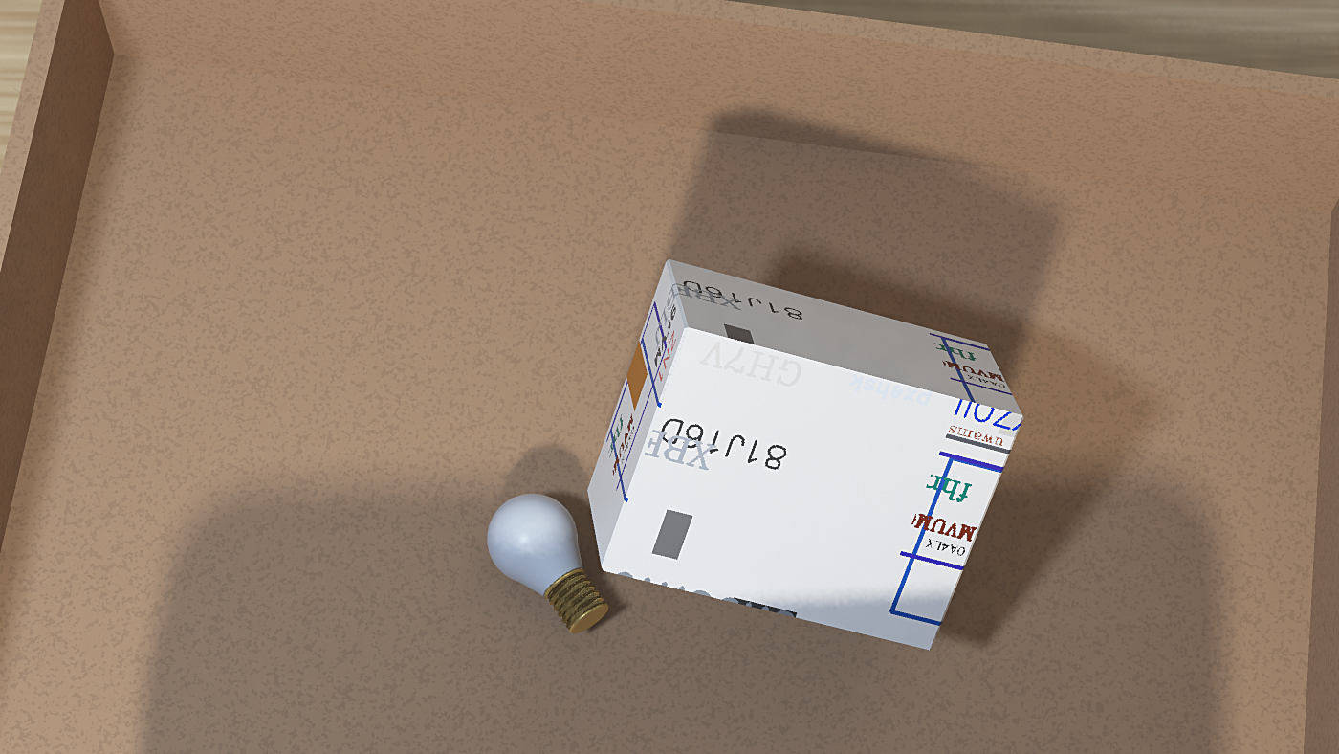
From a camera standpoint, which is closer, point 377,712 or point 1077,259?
point 377,712

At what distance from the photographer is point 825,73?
91.1 centimetres

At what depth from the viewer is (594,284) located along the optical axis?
935mm

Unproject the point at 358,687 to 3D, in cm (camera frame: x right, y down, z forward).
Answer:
(-9.1, 9.0, 88.4)

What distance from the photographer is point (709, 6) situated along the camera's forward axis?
2.923 feet

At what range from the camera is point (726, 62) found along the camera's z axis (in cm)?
91.3

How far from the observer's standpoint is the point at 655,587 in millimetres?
898

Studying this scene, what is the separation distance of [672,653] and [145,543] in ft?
0.524

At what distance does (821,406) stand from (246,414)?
0.632ft

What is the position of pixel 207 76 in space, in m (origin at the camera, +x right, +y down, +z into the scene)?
(-0.146, -0.095, 0.959)

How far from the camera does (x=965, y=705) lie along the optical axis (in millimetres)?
886

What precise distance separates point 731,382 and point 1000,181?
0.173 metres

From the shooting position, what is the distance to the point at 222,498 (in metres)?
0.905

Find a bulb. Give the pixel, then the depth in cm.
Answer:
[545, 557], 87.6 cm

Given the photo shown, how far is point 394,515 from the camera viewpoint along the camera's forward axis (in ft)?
2.966

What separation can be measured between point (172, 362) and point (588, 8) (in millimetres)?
167
